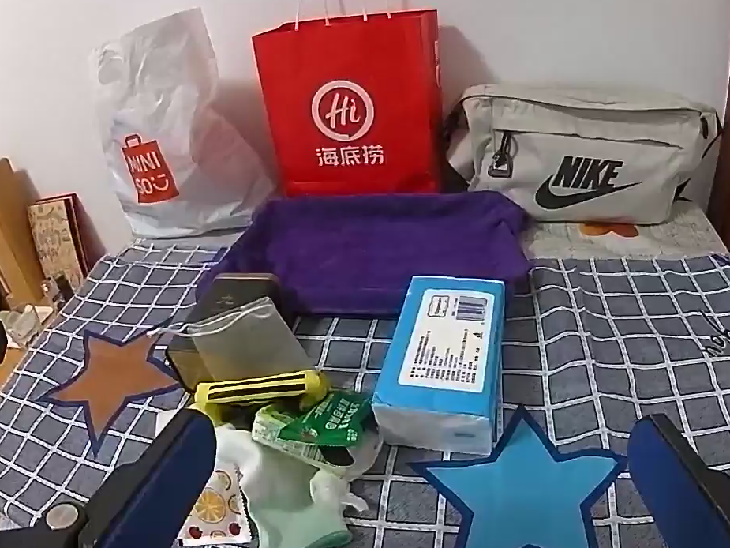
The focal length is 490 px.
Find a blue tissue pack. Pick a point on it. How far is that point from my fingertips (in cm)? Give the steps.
Where the fingertips would meet: at (427, 409), depth ≈ 12.9 cm
Blue tissue pack: at (436, 395), depth ≈ 35.0 cm
Forward = object depth - fingertip depth = 35.0 - 12.9 = 22.1 cm
Right of the fingertips ≈ 0.9 cm
Down from the fingertips ≈ 5.1 cm
Straight-line distance = √(forward² + right² + down²) = √(22.1² + 0.9² + 5.1²) = 22.7 cm
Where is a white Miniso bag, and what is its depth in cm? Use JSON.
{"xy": [186, 174], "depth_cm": 58.7}
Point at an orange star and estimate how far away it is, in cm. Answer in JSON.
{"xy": [117, 373], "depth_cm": 45.0}
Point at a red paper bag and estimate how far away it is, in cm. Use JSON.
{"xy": [349, 85], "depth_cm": 58.7}
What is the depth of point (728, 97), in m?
0.650
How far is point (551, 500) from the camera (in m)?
0.321
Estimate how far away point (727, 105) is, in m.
0.655
